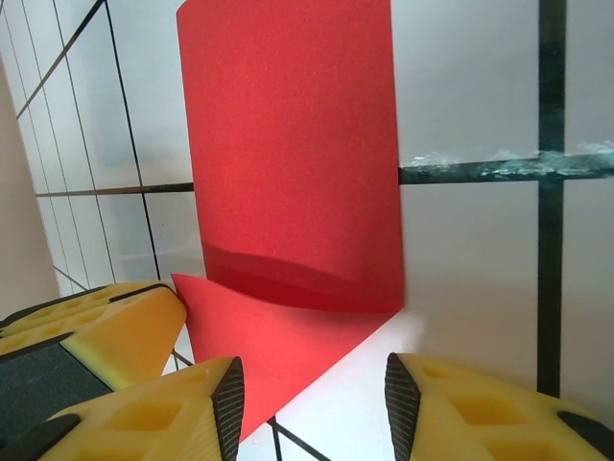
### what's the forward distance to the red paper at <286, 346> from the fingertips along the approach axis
Approx. 30 mm

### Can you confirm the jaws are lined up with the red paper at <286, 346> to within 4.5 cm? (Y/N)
Y

